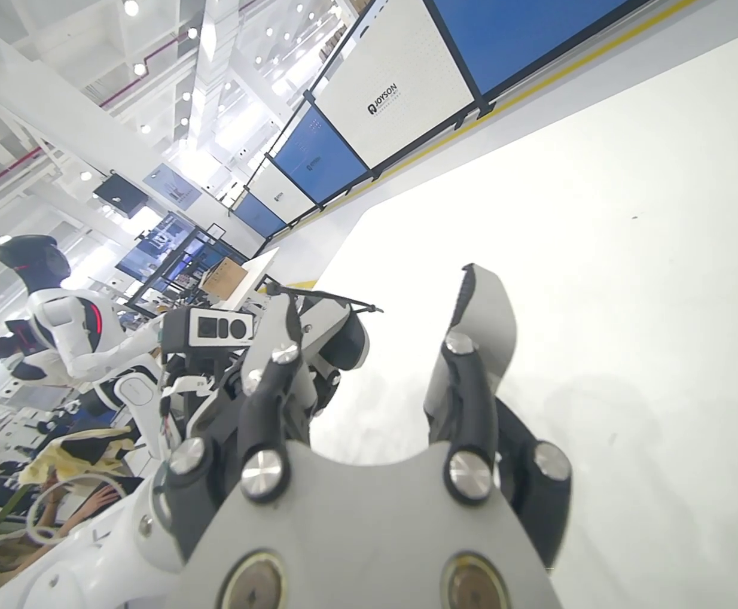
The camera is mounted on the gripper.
<question>Tell me how far into the scene the spot at (536, 350) sits, measured from the camera. I need it in meters. No need to be exact.</question>
<answer>0.2 metres.</answer>
<question>How much distance separates the camera from the spot at (67, 103)? I need it in meters. No need to be exact.</question>
<answer>That's 3.4 metres.</answer>
<question>Determine whether the spot at (430, 81) or the white table at (588, 227) is closer to the camera.</question>
<answer>the white table at (588, 227)</answer>
<question>Quick one: depth of the spot at (446, 84)? I need it in meters. No need to be exact.</question>
<answer>About 1.9 metres.</answer>
<question>Work out how far the spot at (226, 13) is from the camera's viewpoint. I need it in meters. No need to be exact.</question>
<answer>That's 3.7 metres.</answer>
